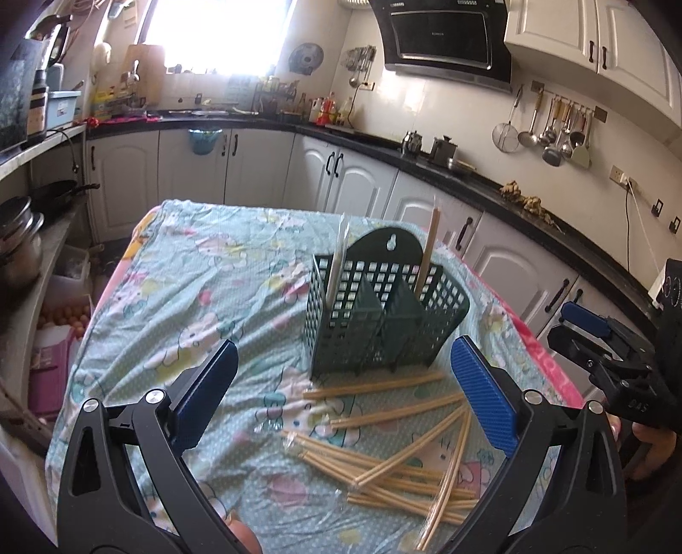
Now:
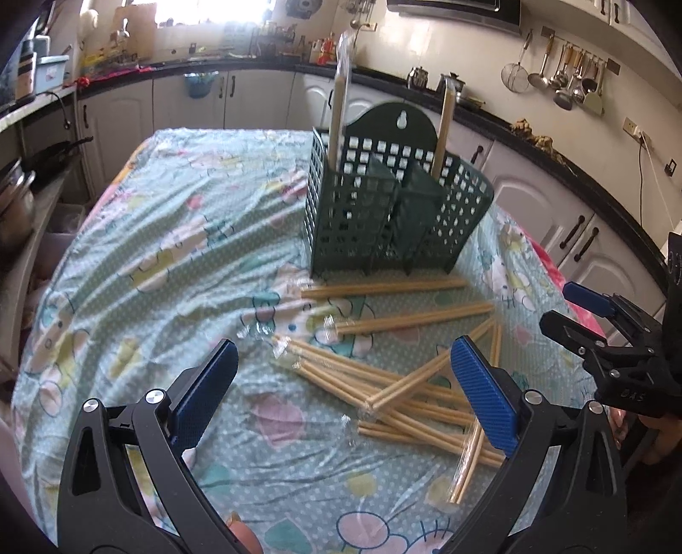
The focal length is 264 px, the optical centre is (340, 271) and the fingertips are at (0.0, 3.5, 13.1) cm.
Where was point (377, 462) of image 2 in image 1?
[362, 521]
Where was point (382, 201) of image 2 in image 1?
[370, 326]
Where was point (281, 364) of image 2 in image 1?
[289, 452]
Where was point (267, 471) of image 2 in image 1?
[280, 527]
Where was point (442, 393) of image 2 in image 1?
[414, 471]
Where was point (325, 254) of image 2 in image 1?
[323, 362]
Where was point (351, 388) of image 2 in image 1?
[342, 471]
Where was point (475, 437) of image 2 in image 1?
[439, 503]
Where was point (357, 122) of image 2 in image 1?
[351, 247]
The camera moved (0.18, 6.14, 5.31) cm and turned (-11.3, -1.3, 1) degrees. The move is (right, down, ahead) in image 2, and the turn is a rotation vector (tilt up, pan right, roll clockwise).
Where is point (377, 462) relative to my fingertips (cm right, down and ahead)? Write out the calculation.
Match in image 1: (362, 521)
Lens distortion: too large to triangulate
Depth by eye ≈ 14.1 cm
Right of the camera ≈ 2.5 cm
Down from the camera ≈ 12.8 cm
From the fingertips = (right, down, depth) - fingertips = (2.5, 12.8, 14.1) - (0.0, 3.5, 13.1) = (2.5, 9.3, 1.0) cm
Between the fingers? no
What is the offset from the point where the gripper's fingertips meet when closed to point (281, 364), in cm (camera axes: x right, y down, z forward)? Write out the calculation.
Match in image 1: (289, 452)
Lens distortion: too large to triangulate
Depth by eye ≈ 18.1 cm
Right of the camera ≈ -4.3 cm
Down from the camera ≈ 6.8 cm
From the fingertips = (right, down, depth) - fingertips = (-4.3, 6.8, 18.1) - (0.0, 3.5, 13.1) = (-4.3, 3.3, 5.0) cm
Between the fingers? no
